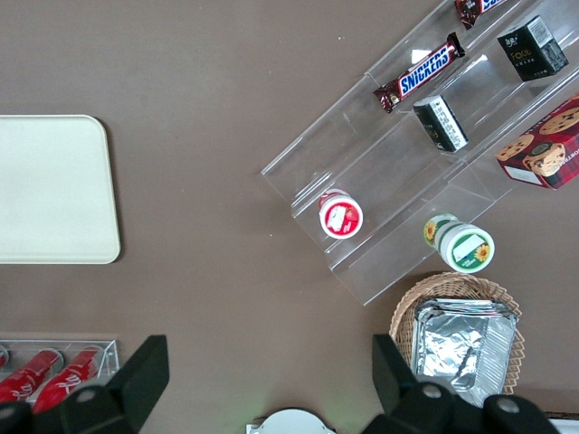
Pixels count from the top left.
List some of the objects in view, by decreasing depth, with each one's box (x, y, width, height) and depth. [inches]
1. wicker basket: [389, 273, 136, 121]; 24.9 in
2. silver foil package: [411, 298, 106, 109]; 23.5 in
3. clear acrylic rack: [262, 0, 317, 305]; 23.4 in
4. chocolate bar: [374, 33, 91, 80]; 19.4 in
5. small black box: [413, 95, 55, 57]; 16.7 in
6. white red bottle: [318, 189, 46, 51]; 16.4 in
7. white green bottle: [423, 213, 72, 60]; 15.0 in

